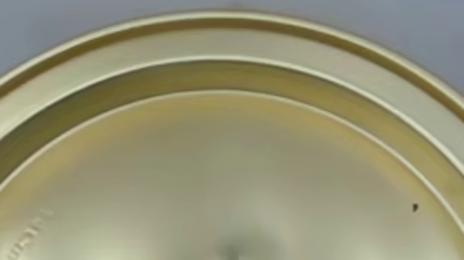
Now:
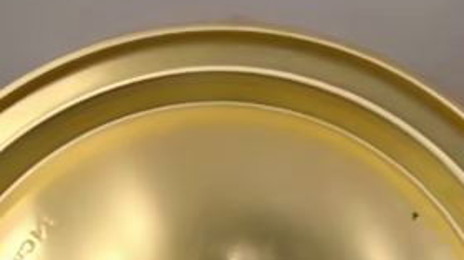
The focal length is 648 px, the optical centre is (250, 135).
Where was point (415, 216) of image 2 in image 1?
moved
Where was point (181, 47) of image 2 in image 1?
moved
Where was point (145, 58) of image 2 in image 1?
moved
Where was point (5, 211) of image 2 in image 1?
moved
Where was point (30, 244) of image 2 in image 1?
moved
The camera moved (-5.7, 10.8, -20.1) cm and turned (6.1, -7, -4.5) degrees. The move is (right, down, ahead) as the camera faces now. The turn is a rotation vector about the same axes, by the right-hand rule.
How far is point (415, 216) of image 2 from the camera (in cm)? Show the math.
Same point in image 1: it moved, so can't triangulate
Depth by eye ≈ 15.5 cm
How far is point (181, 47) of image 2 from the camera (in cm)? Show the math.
Same point in image 1: it moved, so can't triangulate
Depth by eye ≈ 16.6 cm
